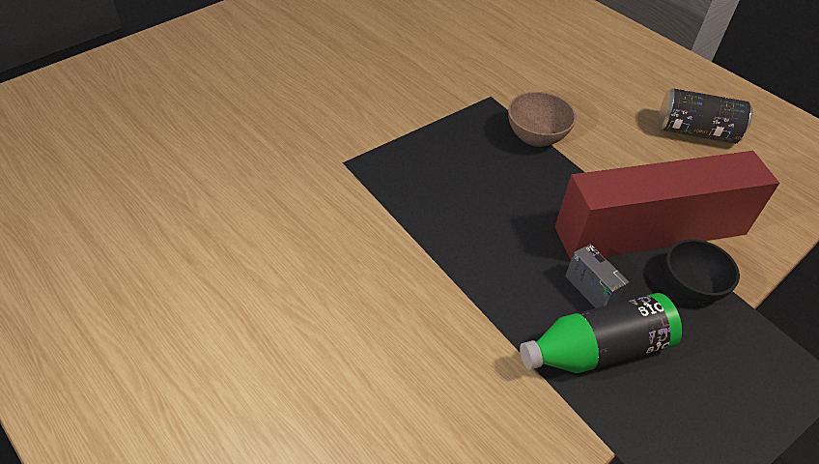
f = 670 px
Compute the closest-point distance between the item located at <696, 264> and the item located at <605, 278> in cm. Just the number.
6.9
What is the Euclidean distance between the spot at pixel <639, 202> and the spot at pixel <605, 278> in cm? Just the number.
10.4
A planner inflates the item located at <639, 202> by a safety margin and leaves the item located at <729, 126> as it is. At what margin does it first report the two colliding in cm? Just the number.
11.9
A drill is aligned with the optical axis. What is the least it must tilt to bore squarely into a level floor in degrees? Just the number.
41
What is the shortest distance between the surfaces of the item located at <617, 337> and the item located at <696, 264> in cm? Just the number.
4.9
